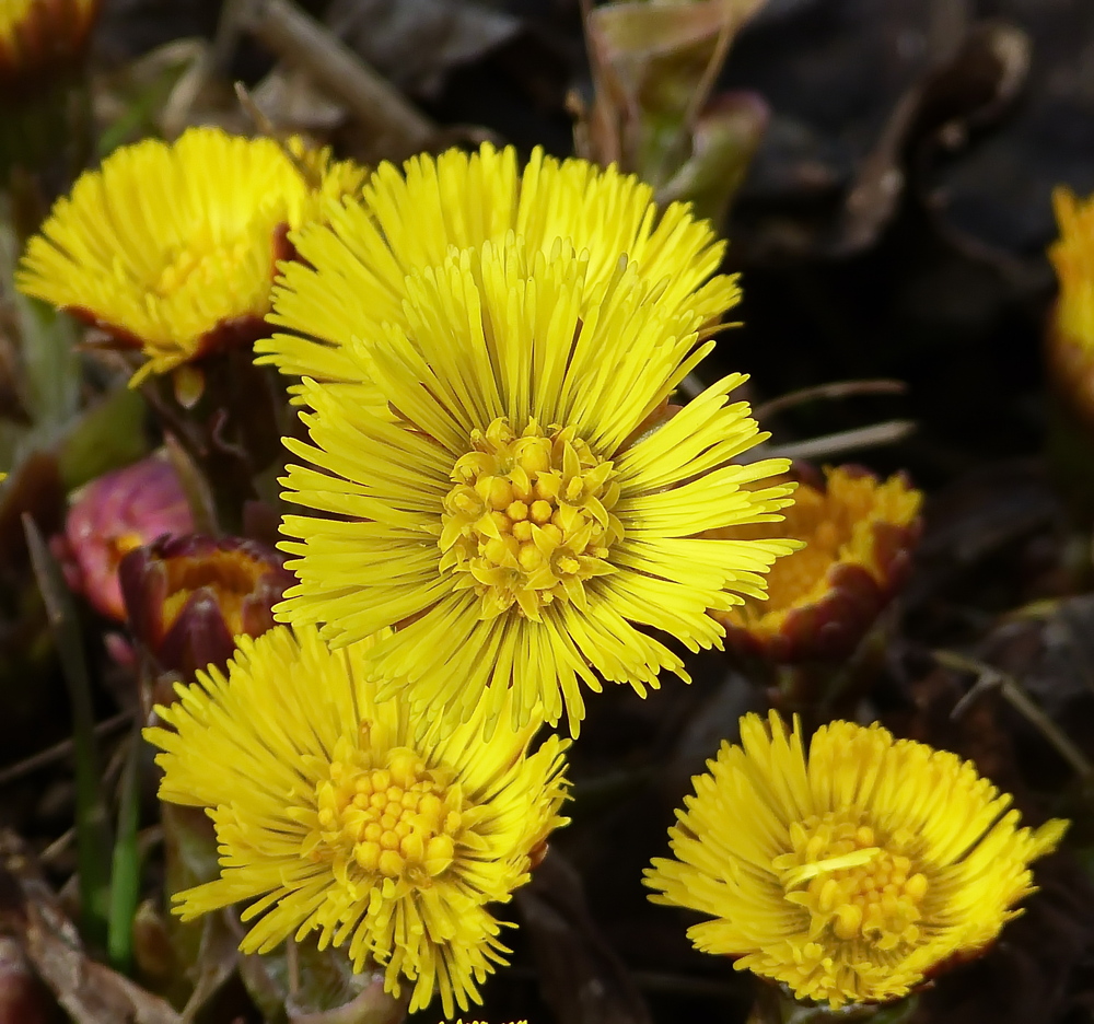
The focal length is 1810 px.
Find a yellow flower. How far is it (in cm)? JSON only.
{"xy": [524, 486], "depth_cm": 10.6}
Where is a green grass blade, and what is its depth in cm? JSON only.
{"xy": [82, 742], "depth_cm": 12.2}
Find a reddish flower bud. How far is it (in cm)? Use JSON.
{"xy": [828, 567], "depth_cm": 11.6}
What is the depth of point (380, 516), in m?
0.101
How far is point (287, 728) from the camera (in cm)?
10.4
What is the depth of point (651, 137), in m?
0.145
